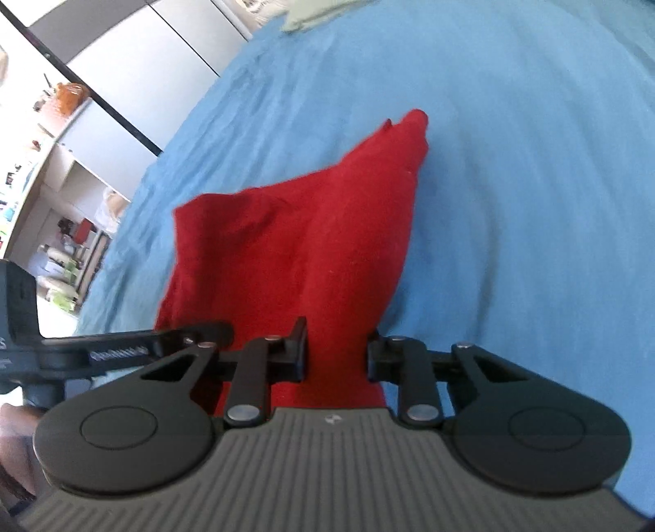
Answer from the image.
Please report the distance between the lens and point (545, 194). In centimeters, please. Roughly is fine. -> It's 14 cm away.
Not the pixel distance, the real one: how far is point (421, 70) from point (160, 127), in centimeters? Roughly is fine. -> Somewhere around 87 cm.
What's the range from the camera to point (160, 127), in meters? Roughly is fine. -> Roughly 0.80 m.
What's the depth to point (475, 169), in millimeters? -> Roughly 176 mm.
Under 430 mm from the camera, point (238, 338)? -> yep
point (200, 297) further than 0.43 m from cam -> nope
